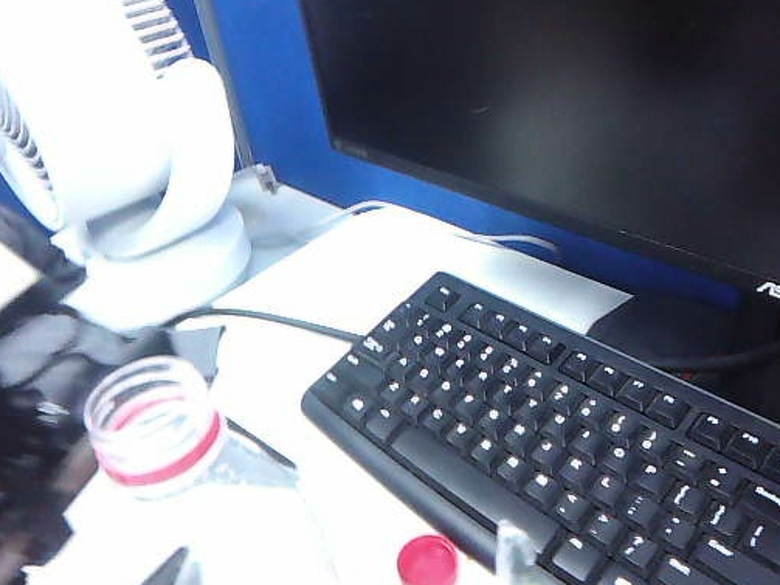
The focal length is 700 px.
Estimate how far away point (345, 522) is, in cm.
40.6
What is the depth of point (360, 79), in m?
0.44
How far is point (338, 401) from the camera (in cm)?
45.8
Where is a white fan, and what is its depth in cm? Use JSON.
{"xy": [95, 123], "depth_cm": 53.1}
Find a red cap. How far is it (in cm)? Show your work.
Location: (428, 567)
Edge pixels: (397, 567), (458, 567)
Apparent span = 458 − 397 = 61 px
Physical span ≈ 3.2 cm
Depth = focal length × physical span / apparent span = 700 × 3.2 / 61 = 36.7 cm
